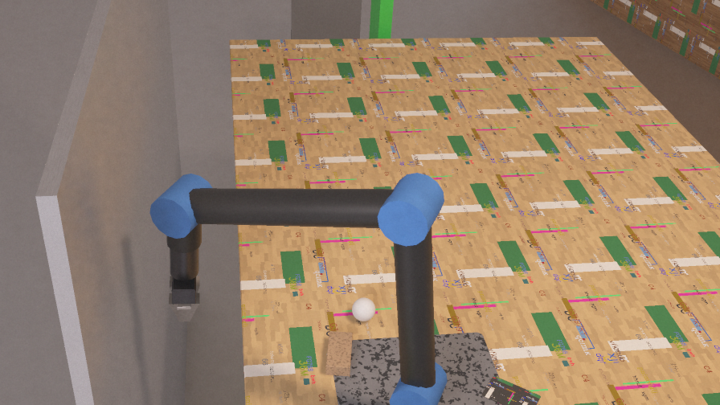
the point at x=416, y=276-the ball at x=363, y=309 closer to camera: The point at x=416, y=276
the card at x=509, y=393 depth: 5 ft
farther from lens, the point at x=130, y=17 or the point at x=407, y=345: The point at x=130, y=17
distance the ball at x=363, y=309 to the point at x=407, y=345: 1 ft
camera depth of the box at x=339, y=353: 5 ft
camera range to the point at x=655, y=356: 5 ft
